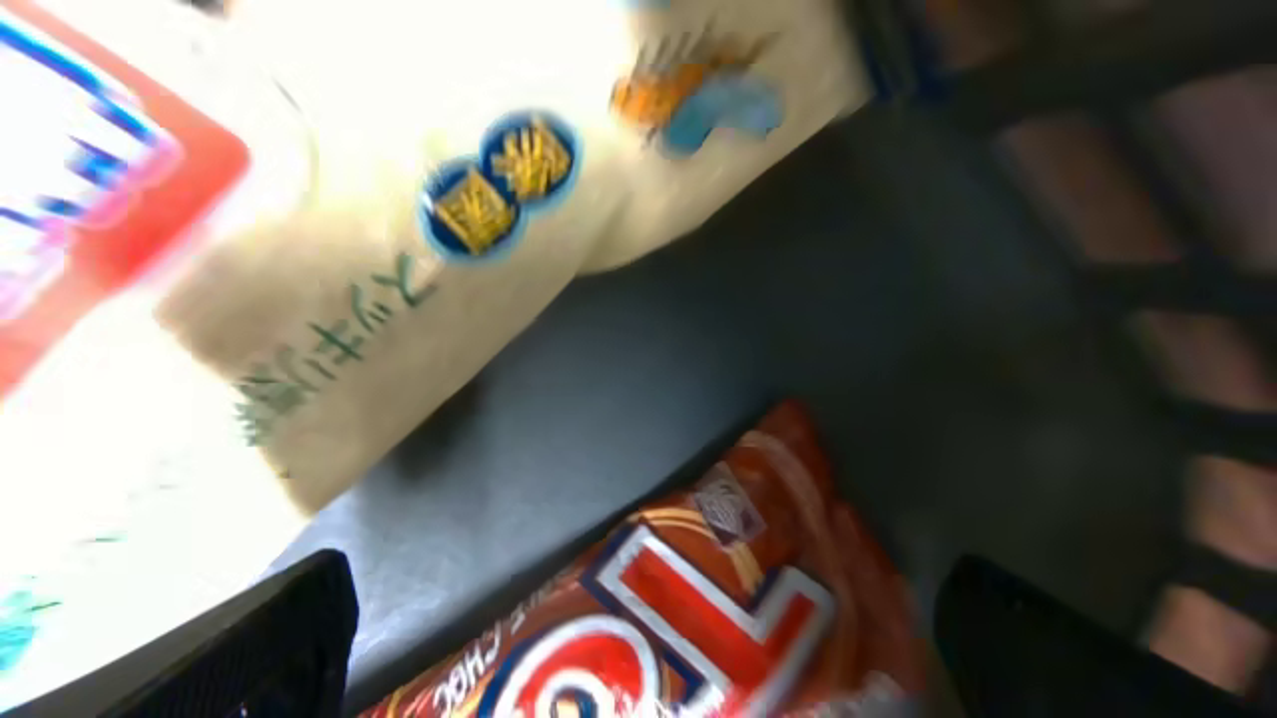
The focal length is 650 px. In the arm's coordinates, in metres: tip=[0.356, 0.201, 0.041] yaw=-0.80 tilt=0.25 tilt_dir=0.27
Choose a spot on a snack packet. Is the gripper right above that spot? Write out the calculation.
Snack packet: pixel (729, 611)
Spot straight below the gripper: (626, 533)
Offset right in the picture: about 0.017 m
Offset up in the picture: about -0.011 m
Picture right, in the arm's axes = (cos(yaw), sin(yaw)) = (cos(-0.80), sin(-0.80)) = (0.697, -0.717)
Picture up, in the arm's axes = (-sin(yaw), cos(yaw)) = (0.717, 0.697)
Move = offset right * picture right + offset up * picture up = 0.017 * (0.697, -0.717) + (-0.011) * (0.717, 0.697) = (0.004, -0.020) m
Target = tip + move = (0.356, 0.201) + (0.004, -0.020) = (0.360, 0.181) m
Distance to move = sqrt(0.004^2 + (-0.020)^2) = 0.02040 m
Lined up (within 0.02 m)? 0.02040 >= 0.02, so no
